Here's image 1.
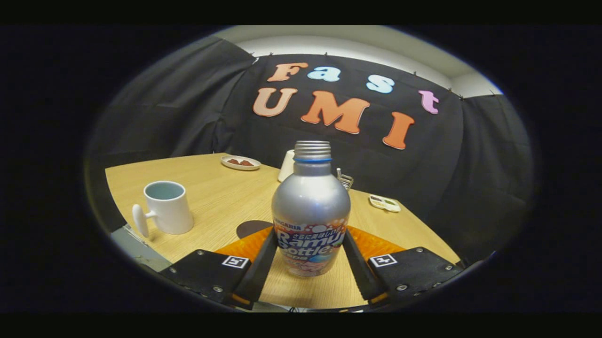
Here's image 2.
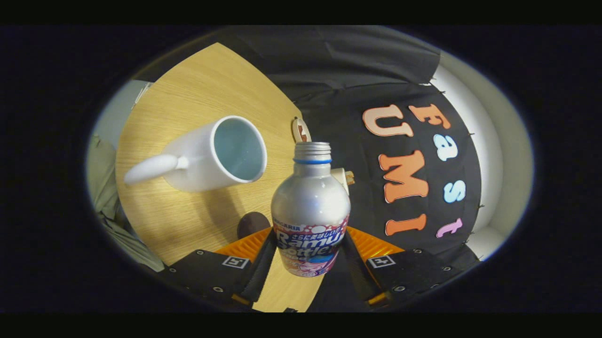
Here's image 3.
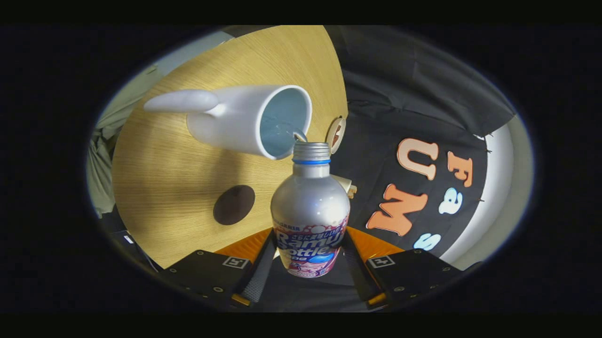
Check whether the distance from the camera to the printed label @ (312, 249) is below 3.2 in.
Nope.
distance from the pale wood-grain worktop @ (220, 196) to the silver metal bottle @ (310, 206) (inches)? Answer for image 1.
14.2 in.
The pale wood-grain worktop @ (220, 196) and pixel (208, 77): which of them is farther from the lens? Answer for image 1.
Pixel (208, 77).
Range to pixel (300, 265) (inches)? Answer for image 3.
4.6 in.
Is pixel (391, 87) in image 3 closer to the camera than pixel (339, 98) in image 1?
Yep.
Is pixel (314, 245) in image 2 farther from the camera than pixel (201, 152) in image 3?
Nope.
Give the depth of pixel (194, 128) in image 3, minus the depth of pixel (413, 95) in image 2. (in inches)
-25.2 in.
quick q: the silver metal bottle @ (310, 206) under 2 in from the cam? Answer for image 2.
Nope.
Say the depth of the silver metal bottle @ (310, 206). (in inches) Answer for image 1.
4.0 in.
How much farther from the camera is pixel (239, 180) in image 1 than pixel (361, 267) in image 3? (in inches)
18.4 in.
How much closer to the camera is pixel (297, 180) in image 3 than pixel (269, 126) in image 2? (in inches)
12.2 in.
